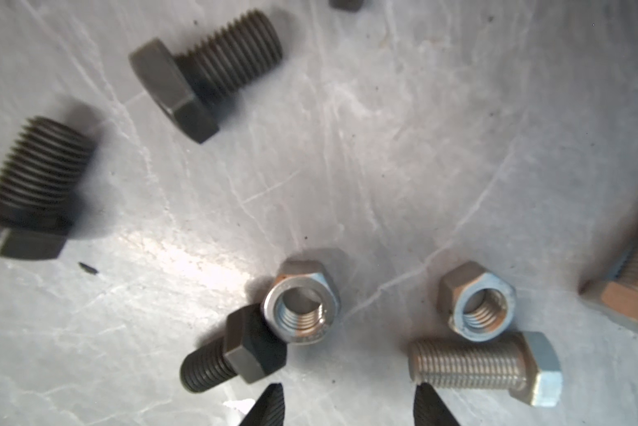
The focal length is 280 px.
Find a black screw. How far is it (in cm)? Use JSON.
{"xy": [252, 43], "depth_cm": 7.1}
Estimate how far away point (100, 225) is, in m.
0.09
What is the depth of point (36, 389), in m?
0.10
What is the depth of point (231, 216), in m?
0.09
